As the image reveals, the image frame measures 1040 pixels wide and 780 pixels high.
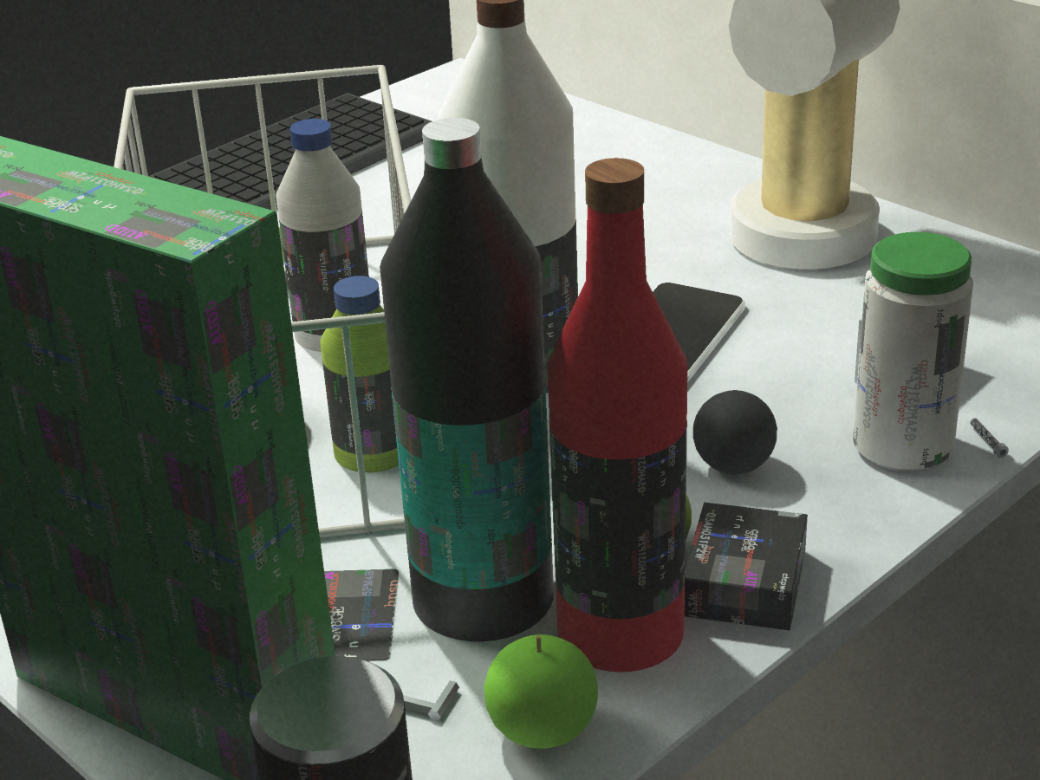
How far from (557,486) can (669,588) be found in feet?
0.298

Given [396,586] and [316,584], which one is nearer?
[316,584]

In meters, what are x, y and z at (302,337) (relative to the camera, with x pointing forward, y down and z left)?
(1.296, -0.041, 0.169)

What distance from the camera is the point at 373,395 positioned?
44.06 inches

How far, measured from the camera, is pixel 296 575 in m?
0.841

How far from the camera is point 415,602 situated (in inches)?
39.92

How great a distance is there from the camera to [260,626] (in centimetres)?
82.6

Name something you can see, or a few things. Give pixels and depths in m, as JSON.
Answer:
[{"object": "bolt", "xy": [990, 438], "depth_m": 1.143}, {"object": "card", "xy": [362, 612], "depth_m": 1.022}]

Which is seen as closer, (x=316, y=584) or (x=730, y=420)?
(x=316, y=584)

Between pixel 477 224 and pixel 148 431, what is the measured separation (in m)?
0.204

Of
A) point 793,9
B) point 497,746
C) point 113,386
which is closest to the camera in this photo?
point 113,386

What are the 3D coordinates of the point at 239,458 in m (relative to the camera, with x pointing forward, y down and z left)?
(0.777, 0.032, 0.131)

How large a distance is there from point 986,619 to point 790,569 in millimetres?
675

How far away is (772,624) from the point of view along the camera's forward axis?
39.07 inches

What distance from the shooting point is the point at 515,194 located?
1069 millimetres

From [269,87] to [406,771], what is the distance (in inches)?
145.27

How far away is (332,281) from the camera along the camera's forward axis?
4.136ft

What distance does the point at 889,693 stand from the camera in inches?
68.37
